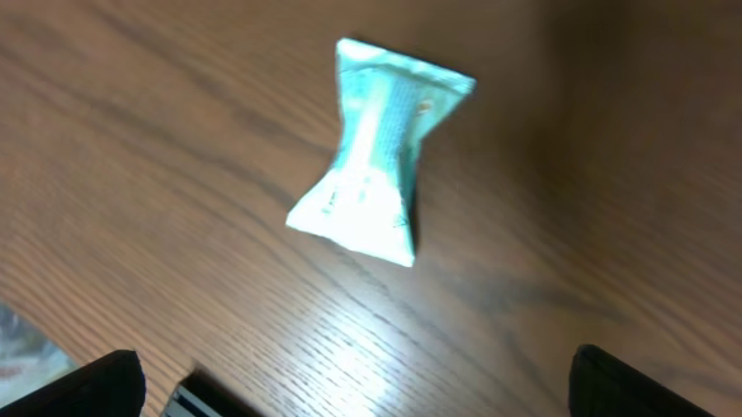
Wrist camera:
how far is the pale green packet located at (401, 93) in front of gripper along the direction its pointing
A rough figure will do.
The axial distance from the jaws to the pale green packet located at (401, 93) is 0.19 metres.
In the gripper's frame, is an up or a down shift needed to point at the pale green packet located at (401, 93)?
For pointing at the pale green packet located at (401, 93), the required vertical shift in the tool frame is up.
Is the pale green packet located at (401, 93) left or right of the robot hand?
Measured against the claw, the pale green packet located at (401, 93) lies right.
